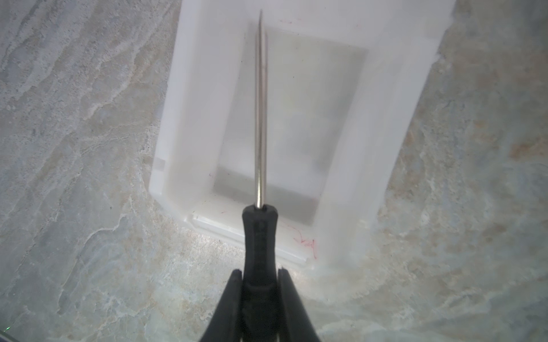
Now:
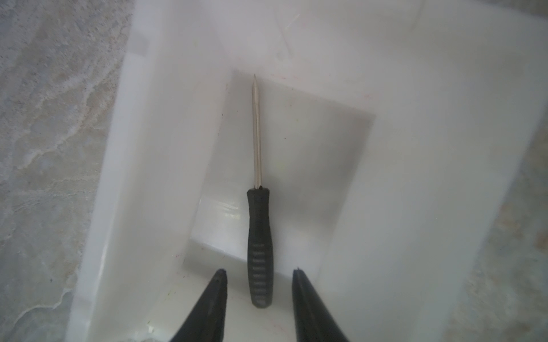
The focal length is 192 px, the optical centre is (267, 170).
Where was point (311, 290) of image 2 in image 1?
on the gripper
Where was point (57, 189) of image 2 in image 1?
[113, 134]
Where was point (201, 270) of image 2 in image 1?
[227, 192]
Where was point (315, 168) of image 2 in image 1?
[318, 99]
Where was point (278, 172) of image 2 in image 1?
[287, 106]
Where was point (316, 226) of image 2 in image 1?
[320, 150]
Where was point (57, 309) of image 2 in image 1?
[116, 231]
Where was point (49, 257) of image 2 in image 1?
[109, 189]
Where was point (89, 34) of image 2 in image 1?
[134, 5]
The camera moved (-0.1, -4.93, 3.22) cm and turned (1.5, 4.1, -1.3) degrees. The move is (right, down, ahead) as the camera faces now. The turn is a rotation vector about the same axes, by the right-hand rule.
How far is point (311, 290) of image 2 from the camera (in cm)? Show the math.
In image 1: it moves with the camera, so can't triangulate
Estimated depth ≈ 7.7 cm
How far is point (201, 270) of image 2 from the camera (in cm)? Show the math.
In image 1: (227, 192)
Lens distortion: small, but non-square pixels can throw off triangulation
Estimated depth ≈ 15.0 cm
